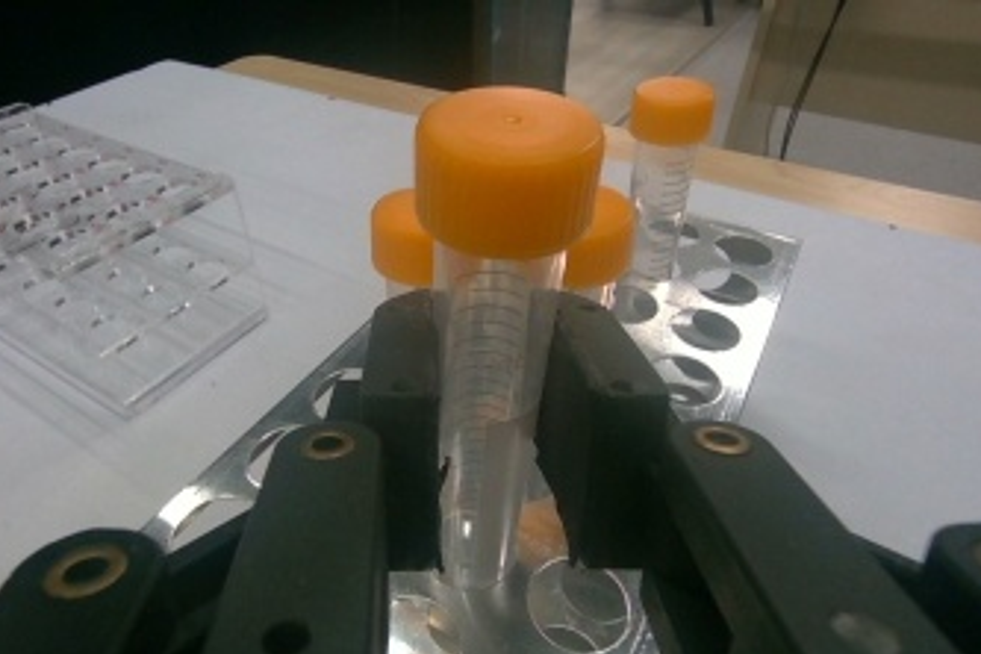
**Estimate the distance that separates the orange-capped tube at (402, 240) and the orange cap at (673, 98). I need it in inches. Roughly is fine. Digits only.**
4

